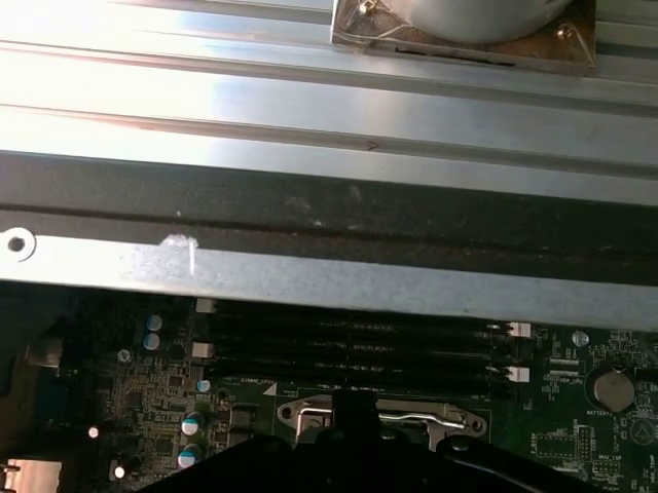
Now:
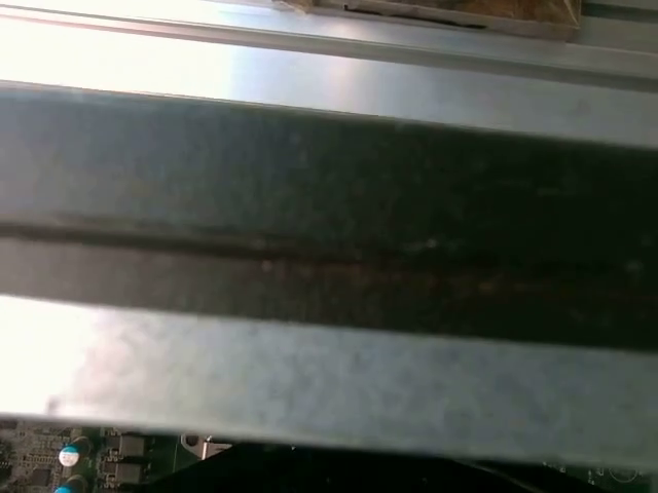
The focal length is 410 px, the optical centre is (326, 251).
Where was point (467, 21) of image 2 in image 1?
[499, 60]
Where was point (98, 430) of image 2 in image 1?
[208, 407]
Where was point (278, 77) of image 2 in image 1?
[340, 109]
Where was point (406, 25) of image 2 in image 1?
[447, 63]
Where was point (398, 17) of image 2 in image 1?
[440, 57]
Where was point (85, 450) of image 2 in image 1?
[199, 422]
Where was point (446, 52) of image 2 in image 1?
[482, 86]
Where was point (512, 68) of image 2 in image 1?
[538, 99]
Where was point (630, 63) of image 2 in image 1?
[637, 93]
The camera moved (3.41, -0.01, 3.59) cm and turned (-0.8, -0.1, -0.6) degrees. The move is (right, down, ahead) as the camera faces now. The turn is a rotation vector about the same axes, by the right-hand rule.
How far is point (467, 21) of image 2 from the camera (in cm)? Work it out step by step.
In image 1: (499, 60)
Lens distortion: small
Without the rotation = (499, 60) rotated by (0.8, 0.1, 0.6) degrees = (503, 55)
Parallax in x = 503 - 467 = 36 px
Pixels from centre = 503 - 326 = 177 px
Depth = (focal length × move right - pixels from centre × move ahead) / parallax = (410 × 3.41 - 177 × 3.59) / 36 = (1398.1 - 635.43) / 36 = 762.67 / 36 = 21.2 cm
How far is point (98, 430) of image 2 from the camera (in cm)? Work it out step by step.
In image 1: (208, 407)
Lens distortion: small
Without the rotation = (208, 407) rotated by (0.8, 0.1, 0.6) degrees = (208, 399)
Parallax in x = 208 - 98 = 110 px
Pixels from centre = 208 - 326 = -118 px
Depth = (focal length × move right - pixels from centre × move ahead) / parallax = (410 × 3.41 - (-118) × 3.59) / 110 = (1398.1 - (-423.62)) / 110 = 1821.72 / 110 = 16.6 cm
